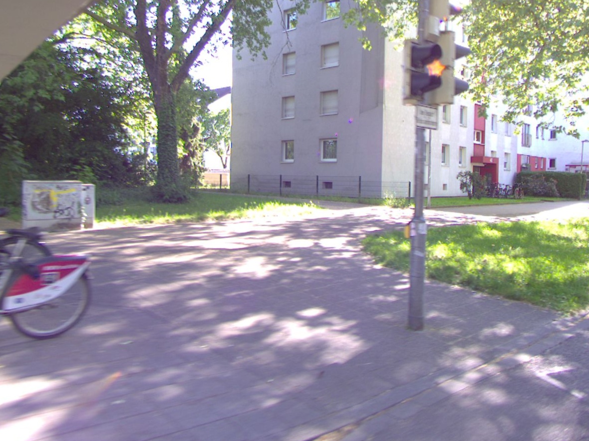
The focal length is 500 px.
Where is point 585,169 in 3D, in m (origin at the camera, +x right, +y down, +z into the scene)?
(22.51, -3.87, 38.79)

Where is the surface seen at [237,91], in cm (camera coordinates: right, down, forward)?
(-409, -887, 3483)

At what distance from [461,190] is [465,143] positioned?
308 cm

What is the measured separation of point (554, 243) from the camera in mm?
10485

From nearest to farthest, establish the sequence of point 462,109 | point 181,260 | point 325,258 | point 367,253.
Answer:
point 181,260 < point 325,258 < point 367,253 < point 462,109

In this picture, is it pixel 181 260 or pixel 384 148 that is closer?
pixel 181 260

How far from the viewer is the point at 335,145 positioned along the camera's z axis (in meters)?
29.9

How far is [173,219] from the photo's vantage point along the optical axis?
12.8 metres

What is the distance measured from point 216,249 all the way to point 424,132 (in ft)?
79.0

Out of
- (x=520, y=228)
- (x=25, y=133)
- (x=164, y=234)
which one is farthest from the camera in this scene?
(x=25, y=133)

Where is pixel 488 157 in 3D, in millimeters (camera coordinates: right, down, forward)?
(13774, -4358, 35303)

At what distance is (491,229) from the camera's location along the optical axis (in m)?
12.4

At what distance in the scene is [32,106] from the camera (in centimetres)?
1875

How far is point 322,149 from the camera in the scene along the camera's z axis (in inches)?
1186

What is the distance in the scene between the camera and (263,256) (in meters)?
8.24

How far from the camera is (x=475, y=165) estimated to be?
35.8 meters

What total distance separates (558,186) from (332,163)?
1897cm

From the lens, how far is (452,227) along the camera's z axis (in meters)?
12.6

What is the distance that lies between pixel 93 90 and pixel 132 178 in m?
5.40

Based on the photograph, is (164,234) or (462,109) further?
(462,109)

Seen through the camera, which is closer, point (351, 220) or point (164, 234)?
point (164, 234)

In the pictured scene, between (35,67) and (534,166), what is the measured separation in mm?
42179

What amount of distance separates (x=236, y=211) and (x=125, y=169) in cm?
1313
